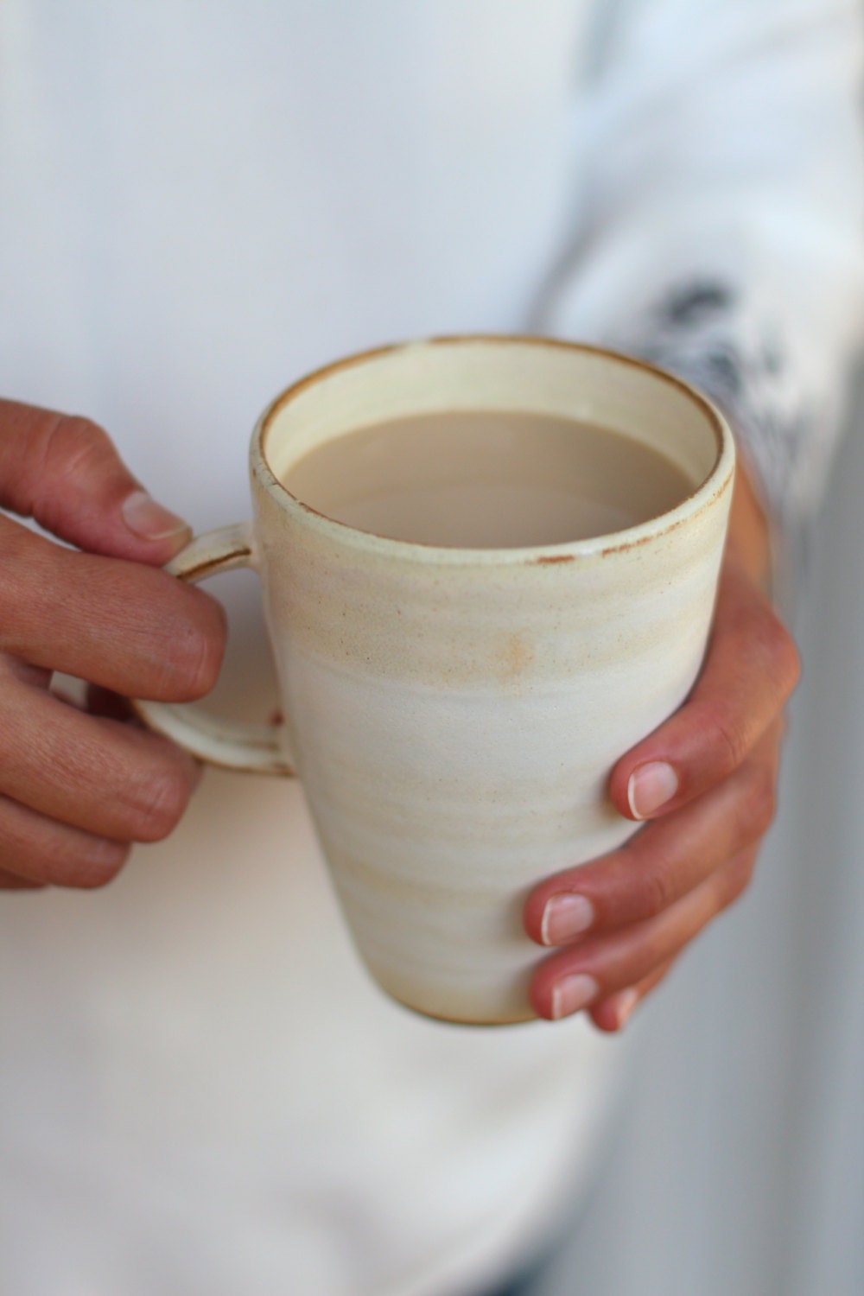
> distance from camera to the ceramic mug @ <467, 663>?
30 centimeters
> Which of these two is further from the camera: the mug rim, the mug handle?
the mug handle
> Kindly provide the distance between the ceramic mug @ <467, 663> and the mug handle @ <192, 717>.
8 centimeters
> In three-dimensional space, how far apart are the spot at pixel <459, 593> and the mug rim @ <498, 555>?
1 centimeter
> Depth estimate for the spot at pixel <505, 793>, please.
31 centimeters
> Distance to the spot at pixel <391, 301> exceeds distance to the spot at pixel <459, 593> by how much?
16 centimeters
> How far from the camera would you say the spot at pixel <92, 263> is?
40 centimeters
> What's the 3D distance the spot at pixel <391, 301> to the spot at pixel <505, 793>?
18 centimeters
